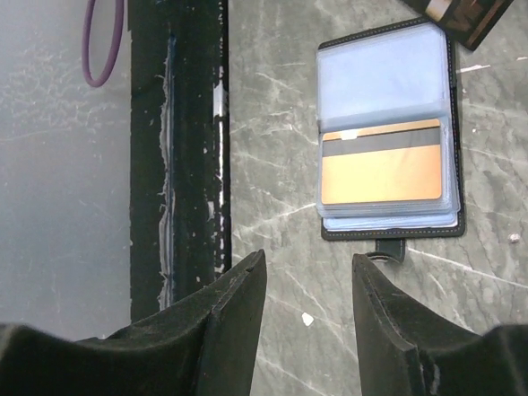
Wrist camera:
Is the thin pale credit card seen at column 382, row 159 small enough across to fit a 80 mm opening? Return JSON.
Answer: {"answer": true}
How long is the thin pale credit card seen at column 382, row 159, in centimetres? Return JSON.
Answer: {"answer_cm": 8.4}
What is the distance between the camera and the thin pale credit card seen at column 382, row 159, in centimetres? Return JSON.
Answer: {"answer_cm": 27.0}
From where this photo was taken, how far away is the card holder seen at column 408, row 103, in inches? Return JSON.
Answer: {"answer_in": 10.5}
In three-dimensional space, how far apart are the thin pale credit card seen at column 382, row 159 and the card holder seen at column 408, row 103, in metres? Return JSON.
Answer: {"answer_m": 0.042}
